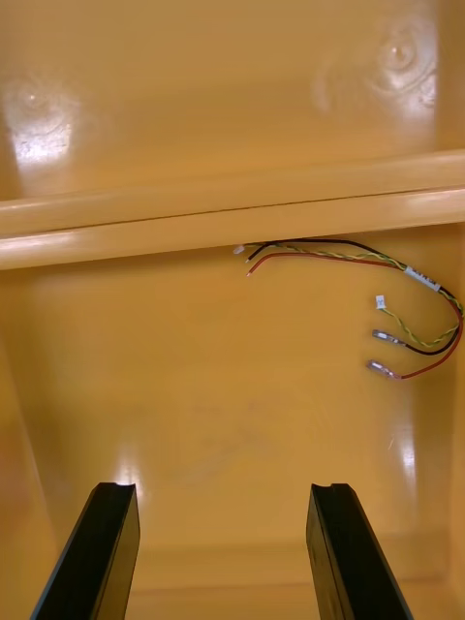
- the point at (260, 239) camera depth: 6.7in
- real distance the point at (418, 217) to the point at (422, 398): 5.7in
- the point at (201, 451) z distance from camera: 10.7in
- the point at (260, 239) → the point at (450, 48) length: 6.2in
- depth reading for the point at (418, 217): 6.5in
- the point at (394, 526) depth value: 11.1in
